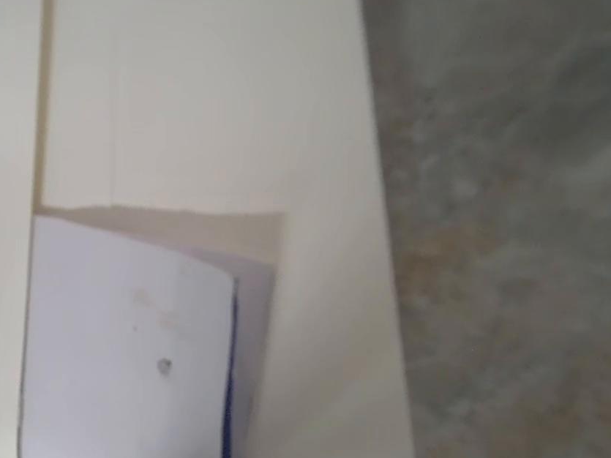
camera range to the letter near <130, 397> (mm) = 78
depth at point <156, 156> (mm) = 70
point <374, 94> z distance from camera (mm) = 66
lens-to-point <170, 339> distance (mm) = 75
